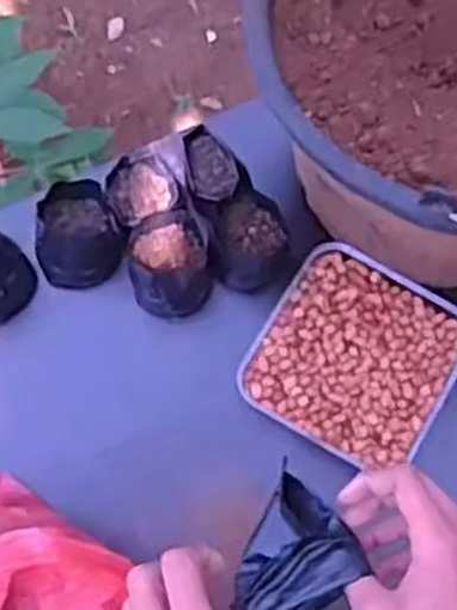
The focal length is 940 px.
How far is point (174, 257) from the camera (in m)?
0.732
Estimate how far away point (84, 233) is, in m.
0.728
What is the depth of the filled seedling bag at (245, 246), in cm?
76.9
